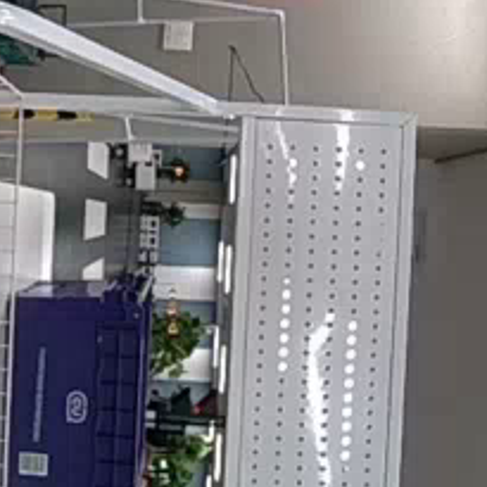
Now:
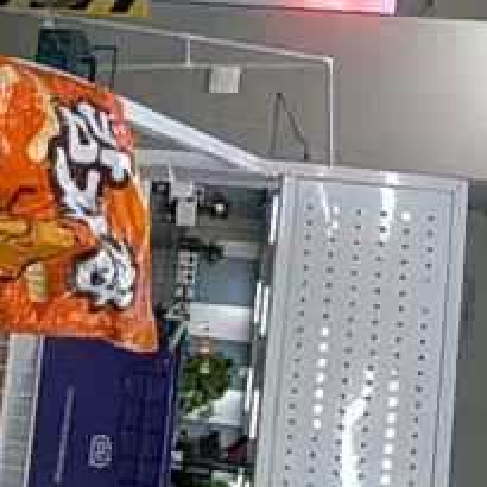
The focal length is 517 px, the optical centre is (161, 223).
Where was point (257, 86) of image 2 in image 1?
[211, 41]
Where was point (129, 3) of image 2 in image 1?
out of view
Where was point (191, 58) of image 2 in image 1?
[143, 14]
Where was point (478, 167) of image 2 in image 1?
[424, 113]
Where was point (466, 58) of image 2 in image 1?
[413, 7]
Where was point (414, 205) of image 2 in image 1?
[367, 140]
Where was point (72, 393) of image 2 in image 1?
[44, 353]
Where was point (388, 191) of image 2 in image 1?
[342, 127]
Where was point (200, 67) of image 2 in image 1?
[153, 24]
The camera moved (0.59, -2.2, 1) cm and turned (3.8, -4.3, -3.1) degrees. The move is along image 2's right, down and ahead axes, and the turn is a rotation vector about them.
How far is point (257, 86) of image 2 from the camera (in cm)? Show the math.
Match in image 1: (211, 41)
Lens distortion: small
With the camera's turn undone = (211, 41) rotated by (-3.8, 4.3, 3.1) degrees = (258, 81)
Disparity in y = 81 - 86 = -5 px, too small to triangulate
Depth by eye ≈ 215.5 cm
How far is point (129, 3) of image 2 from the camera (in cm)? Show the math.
Match in image 1: out of view, so can't triangulate
Depth by eye ≈ 230.0 cm
